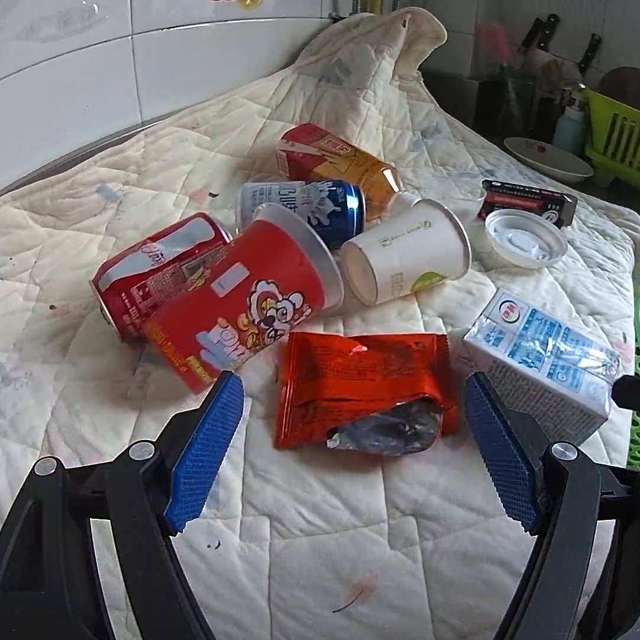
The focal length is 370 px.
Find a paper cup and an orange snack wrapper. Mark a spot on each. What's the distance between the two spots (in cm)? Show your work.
Paper cup: pixel (403, 257), depth ~ 26.0 cm
Orange snack wrapper: pixel (361, 387), depth ~ 20.6 cm
Offset in the image plane ~ 8.5 cm
Depth offset = 26.0 - 20.6 = 5.4 cm
Total distance = sqrt(offset in the image plane**2 + depth offset**2) = sqrt(8.5**2 + 5.4**2) = 10.1 cm
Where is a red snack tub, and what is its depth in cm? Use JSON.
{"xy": [241, 301], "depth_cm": 20.1}
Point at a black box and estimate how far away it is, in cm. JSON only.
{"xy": [528, 201], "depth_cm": 38.5}
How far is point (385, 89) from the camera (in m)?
0.496
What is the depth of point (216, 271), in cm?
20.5
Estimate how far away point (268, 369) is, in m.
0.236
